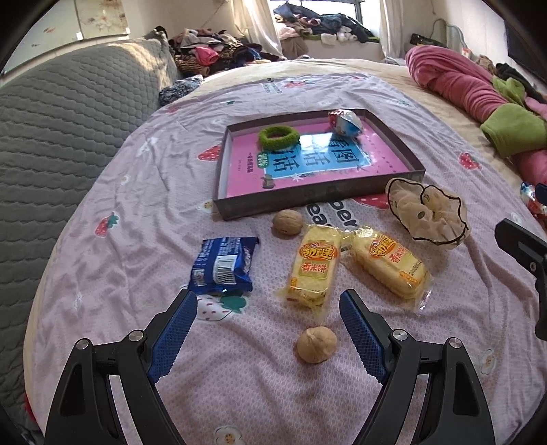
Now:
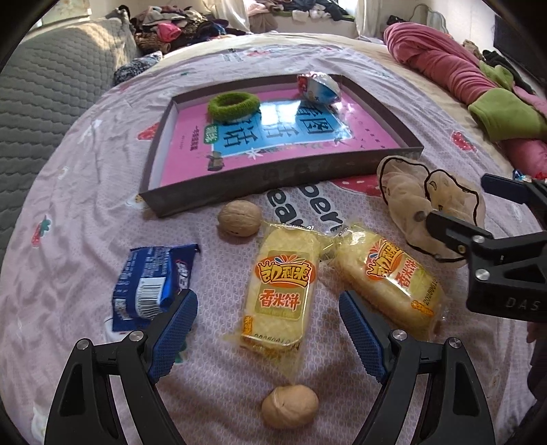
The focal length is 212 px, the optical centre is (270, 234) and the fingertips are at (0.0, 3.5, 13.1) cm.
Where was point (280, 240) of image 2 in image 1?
[315, 233]
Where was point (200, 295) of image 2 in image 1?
[259, 270]
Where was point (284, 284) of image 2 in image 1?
[317, 258]
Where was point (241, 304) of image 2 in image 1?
[287, 276]
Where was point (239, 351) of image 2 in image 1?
[285, 305]
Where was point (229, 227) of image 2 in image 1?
[281, 227]
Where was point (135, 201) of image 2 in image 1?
[204, 207]
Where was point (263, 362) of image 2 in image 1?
[301, 312]
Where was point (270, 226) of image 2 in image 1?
[309, 226]
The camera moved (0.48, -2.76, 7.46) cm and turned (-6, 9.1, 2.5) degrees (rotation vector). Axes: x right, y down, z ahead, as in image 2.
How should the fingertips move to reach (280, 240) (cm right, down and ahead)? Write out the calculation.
Match in image 1: (315, 233)
Lens distortion: small
Without the rotation = (315, 233) rotated by (6, -9.1, -2.5) degrees = (280, 210)
Disparity in y = 210 - 240 = -30 px
Pixels from centre = 210 - 234 = -24 px
Depth = (focal length * move down - pixels from centre * move ahead) / disparity = (212 * (-2.76) - (-24) * 7.46) / (-30) = (-585.12 - (-179.04)) / (-30) = -406.08 / (-30) = 13.5 cm
Right of the camera = (x - centre x) * depth / focal length = (280 - 270) * 13.5 / 212 = 0.6 cm
Down from the camera = (y - centre y) * depth / focal length = (240 - 234) * 13.5 / 212 = 0.4 cm
From the fingertips = (right, down, depth) - fingertips = (0.6, 0.4, 13.5) - (0.0, 3.5, 13.1) = (0.6, -3.1, 0.4) cm
Is that point where the fingertips would close? no
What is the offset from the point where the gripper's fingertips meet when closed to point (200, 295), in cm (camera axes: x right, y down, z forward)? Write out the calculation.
Match in image 1: (259, 270)
Lens distortion: too large to triangulate
Depth by eye ~ 14.0 cm
Right of the camera ~ -4.9 cm
Down from the camera ~ 4.3 cm
From the fingertips = (right, down, depth) - fingertips = (-4.9, 4.3, 14.0) - (0.0, 3.5, 13.1) = (-4.9, 0.8, 0.9) cm
Is that point where the fingertips would close? maybe
